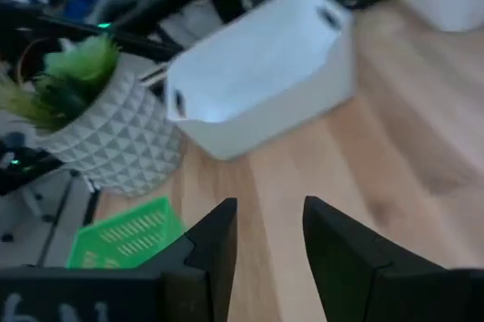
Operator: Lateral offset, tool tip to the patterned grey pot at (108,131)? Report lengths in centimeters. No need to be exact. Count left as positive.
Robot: +16
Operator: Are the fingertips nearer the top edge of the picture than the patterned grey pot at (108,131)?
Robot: no
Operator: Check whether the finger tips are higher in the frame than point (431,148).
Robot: no
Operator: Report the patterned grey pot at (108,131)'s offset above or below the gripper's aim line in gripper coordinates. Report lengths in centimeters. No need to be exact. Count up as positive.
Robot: -3
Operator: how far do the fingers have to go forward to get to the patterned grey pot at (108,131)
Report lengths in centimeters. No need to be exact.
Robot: 22
